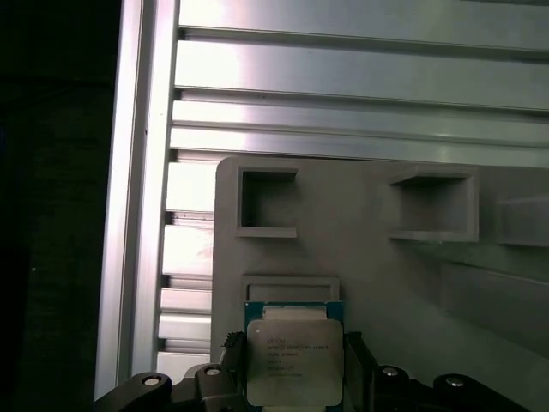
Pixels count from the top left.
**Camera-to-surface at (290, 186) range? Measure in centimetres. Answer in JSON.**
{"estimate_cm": 21.1}

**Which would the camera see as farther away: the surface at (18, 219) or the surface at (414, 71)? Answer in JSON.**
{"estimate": "surface at (18, 219)"}

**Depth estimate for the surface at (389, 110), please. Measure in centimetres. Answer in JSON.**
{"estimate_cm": 22.0}

